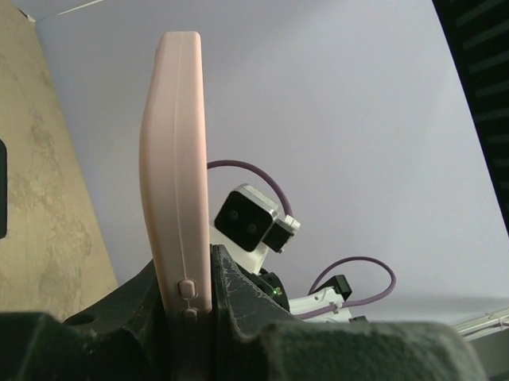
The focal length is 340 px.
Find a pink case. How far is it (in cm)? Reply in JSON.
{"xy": [174, 182], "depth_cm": 6.9}
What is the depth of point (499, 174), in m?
2.250
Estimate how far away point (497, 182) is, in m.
2.281
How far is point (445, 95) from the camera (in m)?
0.805
